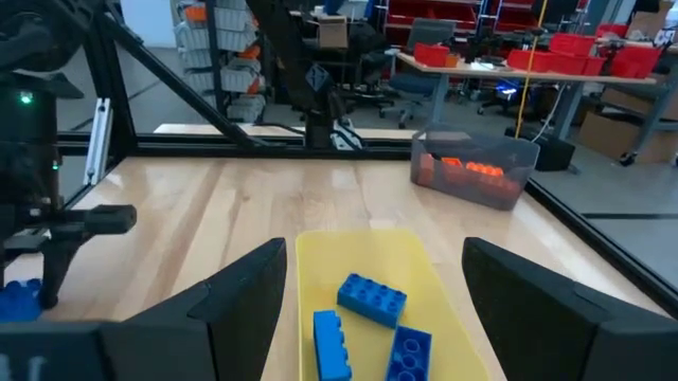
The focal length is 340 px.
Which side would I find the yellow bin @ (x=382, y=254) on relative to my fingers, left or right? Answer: right
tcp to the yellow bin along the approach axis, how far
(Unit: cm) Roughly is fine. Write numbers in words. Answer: twenty-three centimetres
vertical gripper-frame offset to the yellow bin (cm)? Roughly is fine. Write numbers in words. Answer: fourteen centimetres down
